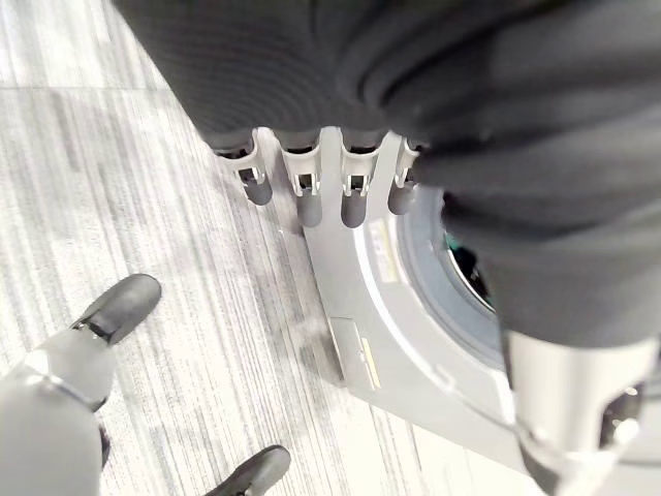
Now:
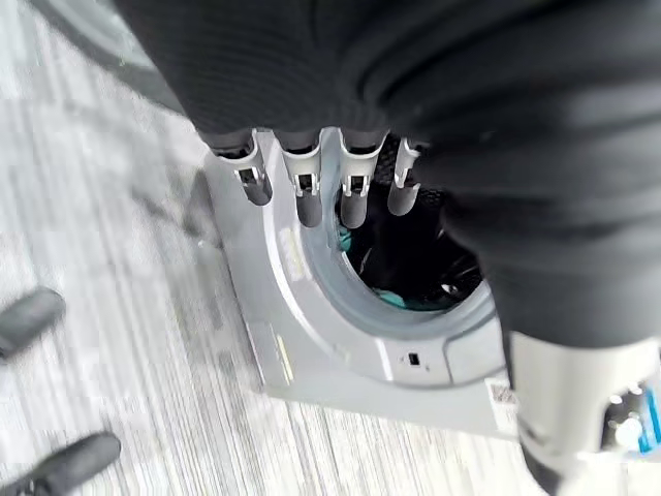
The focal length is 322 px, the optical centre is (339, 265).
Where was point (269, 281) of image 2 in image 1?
[355, 280]
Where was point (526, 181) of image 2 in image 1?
on the gripper
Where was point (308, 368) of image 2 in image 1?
[399, 380]
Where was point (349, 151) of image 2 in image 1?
on the gripper
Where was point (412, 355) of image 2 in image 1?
hidden
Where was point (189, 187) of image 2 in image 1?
[270, 170]
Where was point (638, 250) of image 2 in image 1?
on the gripper
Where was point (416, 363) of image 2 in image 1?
hidden
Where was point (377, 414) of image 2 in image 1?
[486, 453]
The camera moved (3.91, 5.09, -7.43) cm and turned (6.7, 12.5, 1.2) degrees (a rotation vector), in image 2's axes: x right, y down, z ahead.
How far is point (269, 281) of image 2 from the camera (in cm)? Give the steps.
Same point in image 1: (355, 280)
Lens distortion: small
Corrected for the turn = (355, 280) rotated by (-6.7, -12.5, -1.2) degrees = (285, 319)
Disparity in y = 319 - 281 = 38 px
Pixels from centre = 319 - 265 = 54 px
Depth = (focal length * move down - pixels from centre * move ahead) / disparity = (322 * 5.09 - 54 * (-7.43)) / 38 = (1638.98 - (-401.22)) / 38 = 2040.2 / 38 = 53.7 cm
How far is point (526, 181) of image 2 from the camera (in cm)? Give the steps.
Same point in image 1: it moves with the camera, so can't triangulate
Depth: about 5.2 cm
